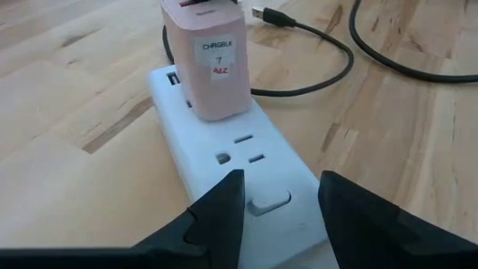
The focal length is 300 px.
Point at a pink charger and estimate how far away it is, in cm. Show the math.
Position in the image: (207, 58)
Edge pixels: (201, 3), (221, 119)
Span in the image = sqrt((221 - 201)^2 + (119 - 3)^2) = 118 px
Actual span ≈ 5.0 cm
Depth = focal length * actual span / span in the image = 300 * 5.0 / 118 = 12.7 cm
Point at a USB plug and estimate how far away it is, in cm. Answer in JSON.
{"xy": [272, 15], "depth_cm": 28.8}
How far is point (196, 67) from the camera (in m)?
0.118
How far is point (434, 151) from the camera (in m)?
0.177
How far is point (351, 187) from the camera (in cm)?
8.8
